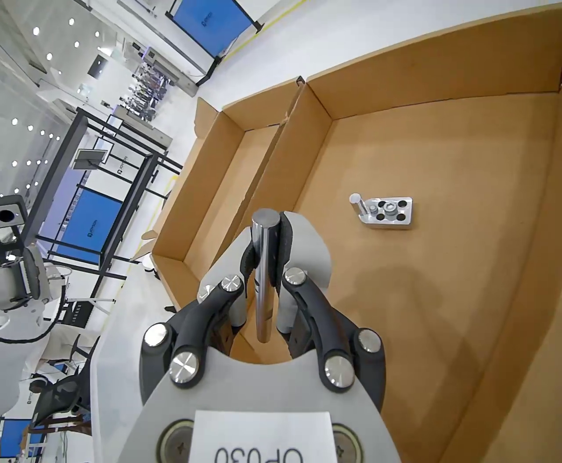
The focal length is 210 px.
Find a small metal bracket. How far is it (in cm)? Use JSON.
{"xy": [377, 212], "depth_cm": 17.5}
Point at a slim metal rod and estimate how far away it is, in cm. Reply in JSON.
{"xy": [264, 219], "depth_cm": 10.2}
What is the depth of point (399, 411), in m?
0.129
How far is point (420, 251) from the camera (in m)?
0.153
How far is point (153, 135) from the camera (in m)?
3.632
